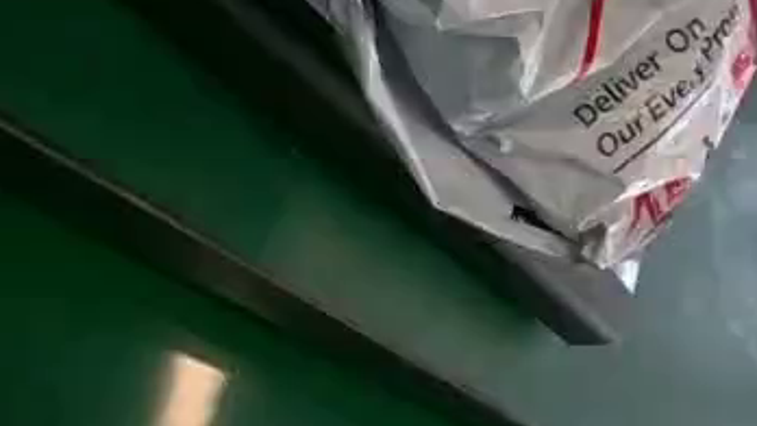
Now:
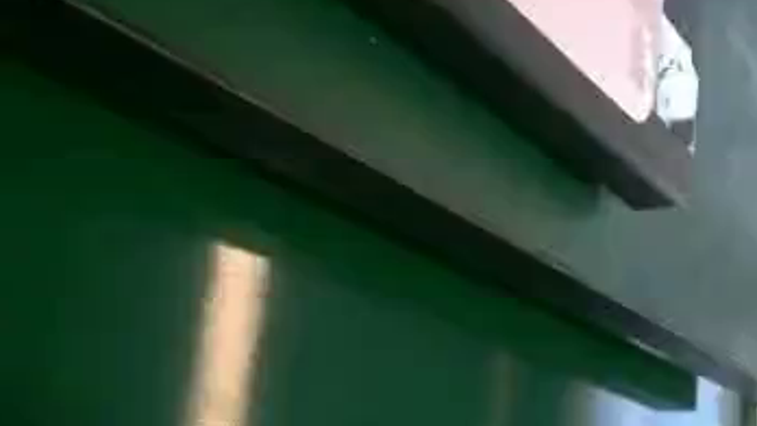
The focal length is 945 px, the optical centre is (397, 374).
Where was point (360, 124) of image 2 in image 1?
[281, 248]
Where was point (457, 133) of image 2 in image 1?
[389, 261]
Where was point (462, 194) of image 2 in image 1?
[387, 323]
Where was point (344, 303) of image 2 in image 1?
[260, 416]
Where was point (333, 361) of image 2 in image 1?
out of view
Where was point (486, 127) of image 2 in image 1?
[420, 256]
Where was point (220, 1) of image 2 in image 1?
[140, 117]
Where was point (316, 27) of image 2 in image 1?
[244, 148]
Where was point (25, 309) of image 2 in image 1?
out of view
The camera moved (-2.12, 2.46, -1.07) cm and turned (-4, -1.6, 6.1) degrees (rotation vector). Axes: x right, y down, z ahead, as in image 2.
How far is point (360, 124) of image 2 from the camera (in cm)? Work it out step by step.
Same point in image 1: (281, 248)
Lens distortion: small
Without the rotation = (281, 248) rotated by (4, 1.6, -6.1) degrees = (290, 193)
Disparity in x = 290 − 360 = -70 px
Pixels from centre = 290 − 397 = -107 px
Depth = (focal length × move right − pixels from centre × move ahead) ÷ disparity = (945 × (-2.12) − (-107) × (-1.07)) ÷ (-70) = (-2003.4 − 114.49) ÷ (-70) = -2117.89 ÷ (-70) = 30.3 cm
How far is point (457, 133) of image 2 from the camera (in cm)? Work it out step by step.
Same point in image 1: (389, 261)
Lens distortion: small
Without the rotation = (389, 261) rotated by (4, 1.6, -6.1) degrees = (400, 194)
Disparity in y = 194 − 133 = 61 px
Pixels from centre = 194 − 374 = -180 px
Depth = (focal length × move down − pixels from centre × move ahead) ÷ disparity = (945 × 2.46 − (-180) × (-1.07)) ÷ 61 = (2324.7 − 192.6) ÷ 61 = 2132.1 ÷ 61 = 35.0 cm
